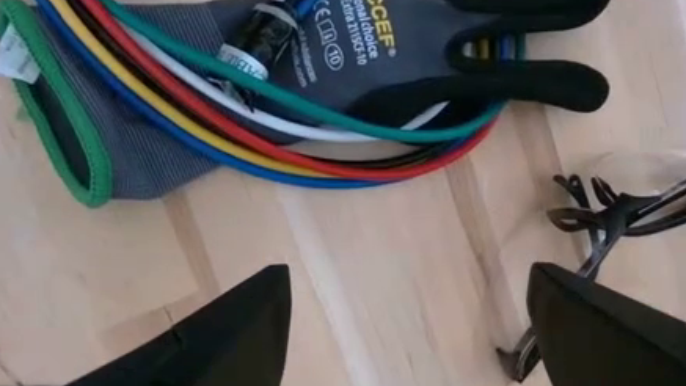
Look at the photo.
<question>What's farther from the viewpoint: the spot at column 203, row 345 or the spot at column 418, row 184?</question>
<answer>The spot at column 418, row 184</answer>
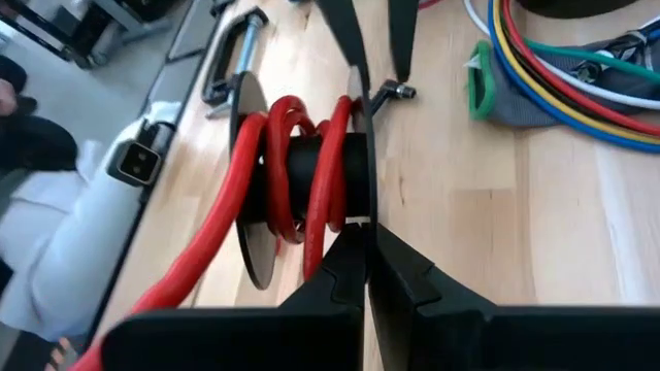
<question>What's farther from the viewpoint: the spot at column 133, row 48 or the spot at column 556, row 173?</question>
<answer>The spot at column 133, row 48</answer>
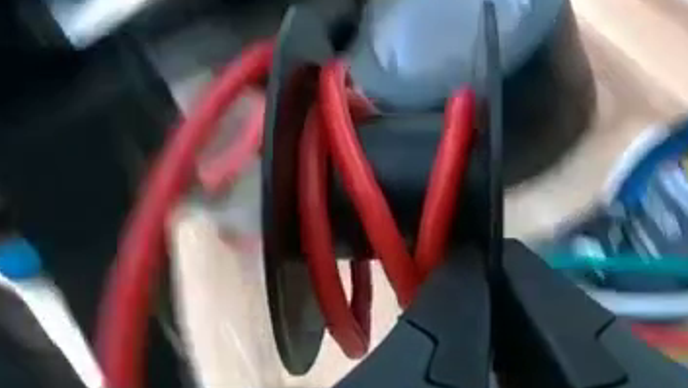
<question>What's farther from the viewpoint: the spot at column 663, row 98 or the spot at column 439, row 234?</question>
<answer>The spot at column 663, row 98</answer>
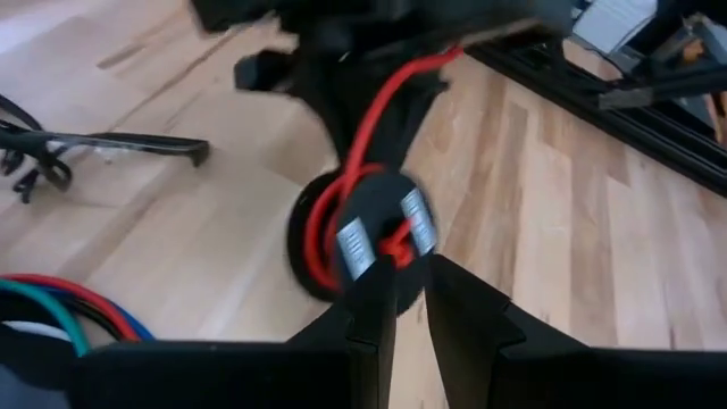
<question>What's farther from the viewpoint: the spot at column 606, row 33 or the spot at column 512, row 157?</question>
<answer>The spot at column 606, row 33</answer>
